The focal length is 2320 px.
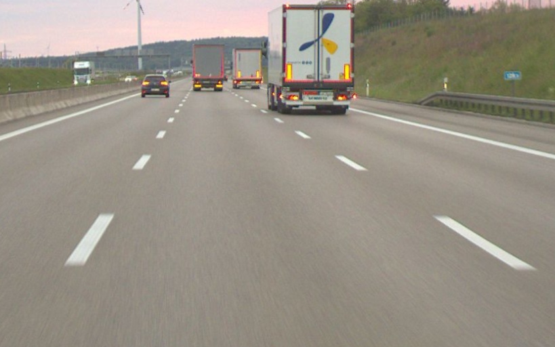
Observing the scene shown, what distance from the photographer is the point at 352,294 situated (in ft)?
52.5

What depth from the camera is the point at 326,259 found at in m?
18.9

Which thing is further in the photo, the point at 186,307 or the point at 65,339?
the point at 186,307

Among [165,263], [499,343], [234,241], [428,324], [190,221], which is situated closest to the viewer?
[499,343]

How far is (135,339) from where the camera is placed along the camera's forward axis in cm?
1323

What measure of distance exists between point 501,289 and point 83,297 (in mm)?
3023

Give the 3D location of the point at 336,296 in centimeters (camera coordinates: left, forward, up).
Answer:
(-40, 1576, -83)

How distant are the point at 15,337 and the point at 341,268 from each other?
17.5ft

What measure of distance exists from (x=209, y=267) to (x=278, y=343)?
509 cm

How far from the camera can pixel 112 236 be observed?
21.0 metres

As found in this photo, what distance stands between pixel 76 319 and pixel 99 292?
169 cm

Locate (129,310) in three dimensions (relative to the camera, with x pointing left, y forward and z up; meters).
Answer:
(0.94, 14.77, -0.87)

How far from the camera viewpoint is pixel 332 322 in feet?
46.3

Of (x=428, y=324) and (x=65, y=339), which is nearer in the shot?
(x=65, y=339)

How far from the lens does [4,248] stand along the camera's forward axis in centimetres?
1974

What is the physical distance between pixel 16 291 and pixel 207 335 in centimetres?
298

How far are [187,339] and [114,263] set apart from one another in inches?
202

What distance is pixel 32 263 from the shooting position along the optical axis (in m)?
18.2

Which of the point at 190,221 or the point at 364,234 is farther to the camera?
the point at 190,221

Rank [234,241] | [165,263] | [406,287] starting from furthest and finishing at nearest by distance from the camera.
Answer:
[234,241] → [165,263] → [406,287]

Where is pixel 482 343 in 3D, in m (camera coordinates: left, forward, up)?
(-1.15, 13.12, -0.95)

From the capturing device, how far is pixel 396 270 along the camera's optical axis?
58.6ft

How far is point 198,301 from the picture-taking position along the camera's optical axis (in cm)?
1539
